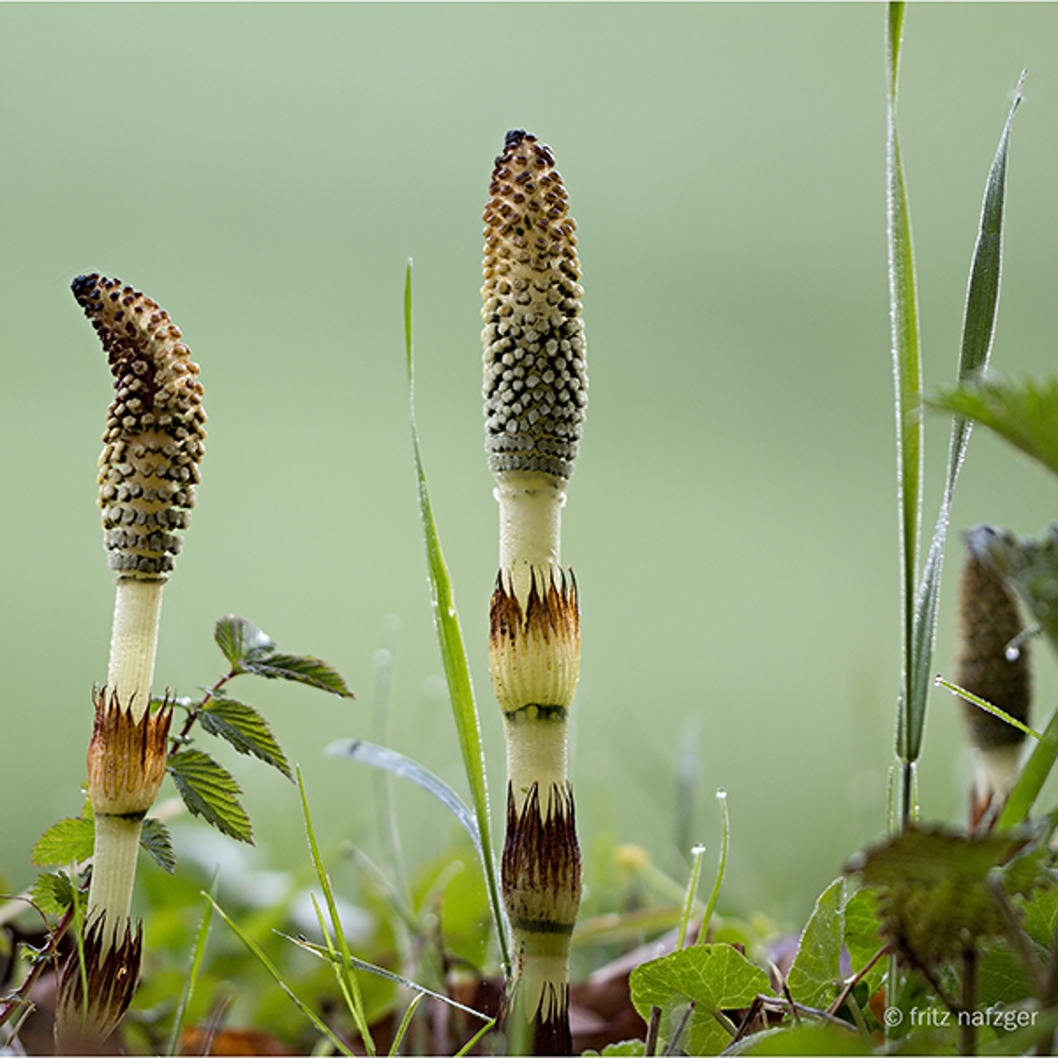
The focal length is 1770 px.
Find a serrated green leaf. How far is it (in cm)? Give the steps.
Location: (820, 951)
Opposite edges: (810, 1005), (838, 879)
Size in pixels = √((838 - 810)² + (1005 - 879)²) = 129 px
Physical size ≈ 2.6 cm
Distance = focal length × physical size / size in pixels = 1770 × 2.6 / 129 = 35.7 cm
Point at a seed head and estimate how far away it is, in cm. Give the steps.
Location: (533, 316)
Opposite edges: (526, 133), (540, 471)
Size in pixels = √((540 - 526)² + (471 - 133)²) = 338 px
Physical size ≈ 6.4 cm
Distance = focal length × physical size / size in pixels = 1770 × 6.4 / 338 = 33.5 cm
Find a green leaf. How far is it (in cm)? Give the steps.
Location: (455, 653)
Opposite edges: (408, 261), (508, 976)
Size in pixels = √((508 - 408)² + (976 - 261)²) = 722 px
Physical size ≈ 14.3 cm
Distance = focal length × physical size / size in pixels = 1770 × 14.3 / 722 = 35.1 cm
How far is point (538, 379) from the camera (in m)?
0.330
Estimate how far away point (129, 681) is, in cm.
33.4
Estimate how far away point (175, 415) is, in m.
0.329
